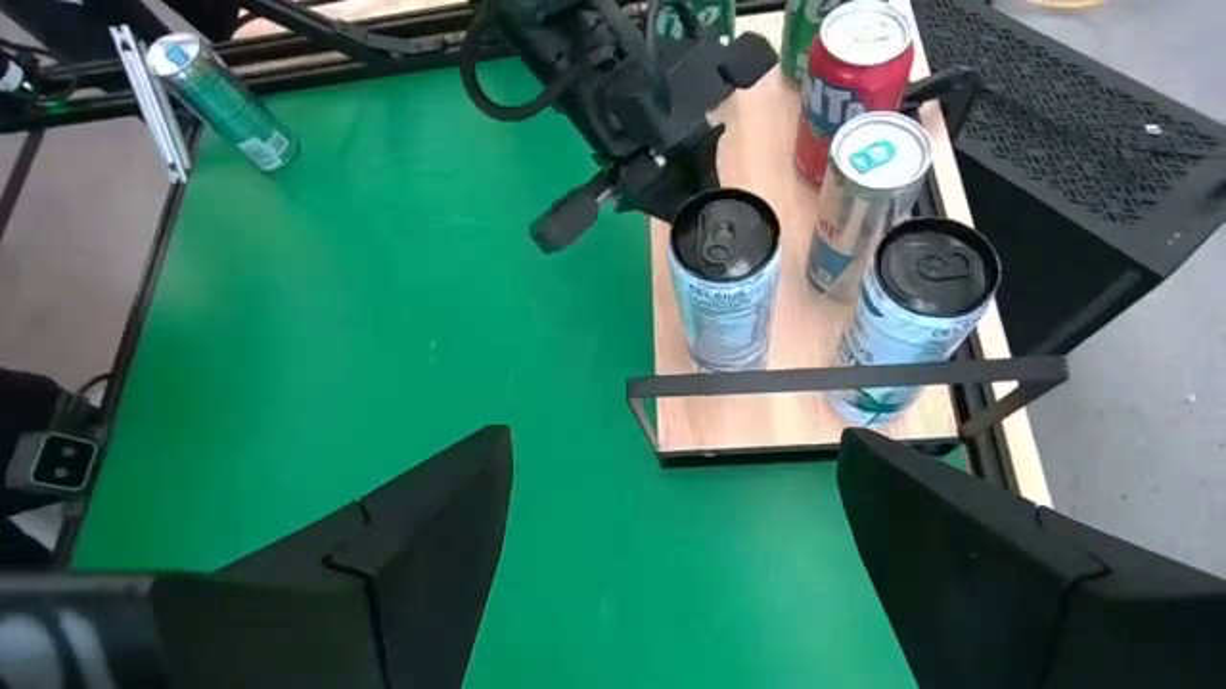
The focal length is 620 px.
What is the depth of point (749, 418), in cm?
42.7
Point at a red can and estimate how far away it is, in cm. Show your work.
Pixel: (862, 54)
Edges: (803, 83), (899, 100)
Size in pixels = sqrt((899 - 803)^2 + (100 - 83)^2) = 97 px
Actual size ≈ 6.2 cm
Distance = focal length * actual size / size in pixels = 620 * 6.2 / 97 = 39.6 cm
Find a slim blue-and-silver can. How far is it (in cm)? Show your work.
Pixel: (725, 251)
Edges: (673, 280), (778, 280)
Size in pixels = 778 - 673 = 105 px
Actual size ≈ 5.4 cm
Distance = focal length * actual size / size in pixels = 620 * 5.4 / 105 = 31.9 cm
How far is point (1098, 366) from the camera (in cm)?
124.7
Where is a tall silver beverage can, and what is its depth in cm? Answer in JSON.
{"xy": [884, 142], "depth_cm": 34.0}
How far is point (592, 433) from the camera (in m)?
0.487
